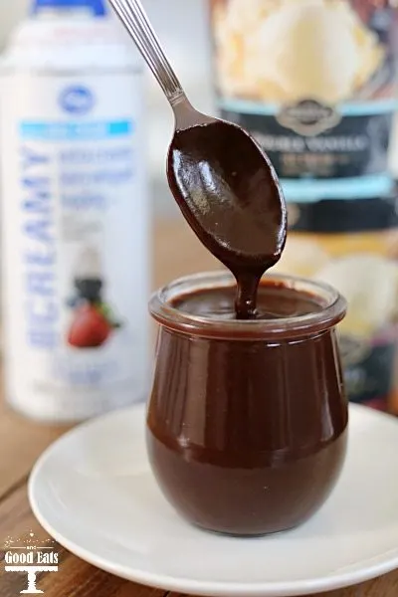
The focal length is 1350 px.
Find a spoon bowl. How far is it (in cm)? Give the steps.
Position in the image: (227, 192)
Edge pixels: (177, 116), (267, 268)
Apparent span = sqrt((267 - 177)^2 + (268 - 116)^2) = 177 px
True span ≈ 6.3 cm
Distance from the camera = focal length * true span / apparent span = 1350 * 6.3 / 177 = 48.1 cm
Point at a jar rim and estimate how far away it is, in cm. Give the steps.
Position in the image: (247, 326)
Edge pixels: (149, 306), (344, 310)
Apparent span = sqrt((344 - 149)^2 + (310 - 306)^2) = 195 px
True span ≈ 6.9 cm
Distance from the camera = focal length * true span / apparent span = 1350 * 6.9 / 195 = 47.8 cm
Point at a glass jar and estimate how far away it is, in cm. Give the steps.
Position in the image: (247, 407)
Edge pixels: (245, 534), (267, 276)
Apparent span = sqrt((267 - 245)^2 + (534 - 276)^2) = 259 px
True span ≈ 9.1 cm
Distance from the camera = focal length * true span / apparent span = 1350 * 9.1 / 259 = 47.4 cm
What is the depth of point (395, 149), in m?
0.594
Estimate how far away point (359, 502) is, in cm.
50.4
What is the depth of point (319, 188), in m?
0.594
